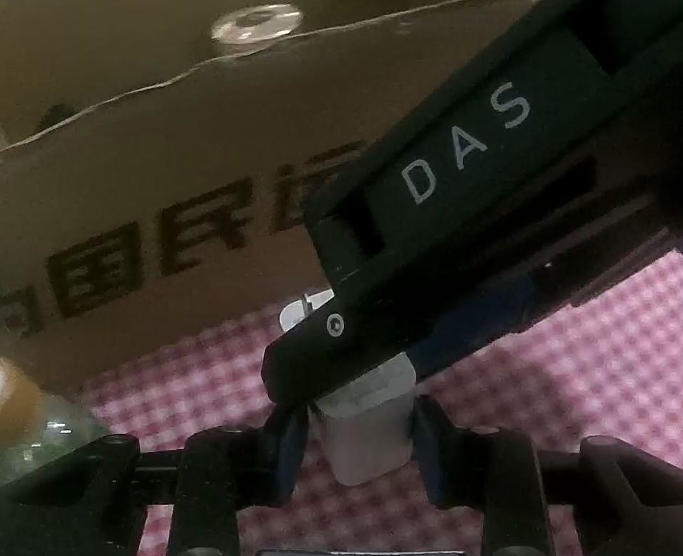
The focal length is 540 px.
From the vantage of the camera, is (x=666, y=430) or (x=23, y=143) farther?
(x=666, y=430)

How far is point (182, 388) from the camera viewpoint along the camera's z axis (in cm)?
20.0

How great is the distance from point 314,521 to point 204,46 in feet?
0.99

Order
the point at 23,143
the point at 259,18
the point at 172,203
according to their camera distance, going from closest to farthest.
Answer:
the point at 23,143 < the point at 172,203 < the point at 259,18

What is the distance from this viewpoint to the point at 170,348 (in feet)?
0.69

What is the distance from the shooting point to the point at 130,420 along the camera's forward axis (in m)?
0.19

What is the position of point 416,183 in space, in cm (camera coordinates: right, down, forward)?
(1.1, -1.3, 7.6)

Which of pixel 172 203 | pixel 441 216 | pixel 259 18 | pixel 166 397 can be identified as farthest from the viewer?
pixel 259 18

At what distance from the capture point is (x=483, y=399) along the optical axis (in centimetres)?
18.7

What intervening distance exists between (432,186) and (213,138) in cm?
9.6

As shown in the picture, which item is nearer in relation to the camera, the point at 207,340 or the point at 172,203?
the point at 172,203

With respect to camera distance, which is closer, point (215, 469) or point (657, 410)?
point (215, 469)

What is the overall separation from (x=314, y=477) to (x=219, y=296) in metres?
0.08

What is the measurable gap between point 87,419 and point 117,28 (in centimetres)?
26.1

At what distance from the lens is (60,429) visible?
131 millimetres

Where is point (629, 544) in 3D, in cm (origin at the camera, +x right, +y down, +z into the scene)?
(3.8, 3.6, 5.9)

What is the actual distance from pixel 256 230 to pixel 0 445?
110 millimetres

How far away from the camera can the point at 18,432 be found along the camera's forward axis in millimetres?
118

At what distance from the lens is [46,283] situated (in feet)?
0.52

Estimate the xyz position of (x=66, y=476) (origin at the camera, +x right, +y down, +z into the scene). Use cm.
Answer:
(-4.8, 3.4, 8.0)

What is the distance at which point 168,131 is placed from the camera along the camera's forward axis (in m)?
0.14

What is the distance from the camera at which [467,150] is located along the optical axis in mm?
68
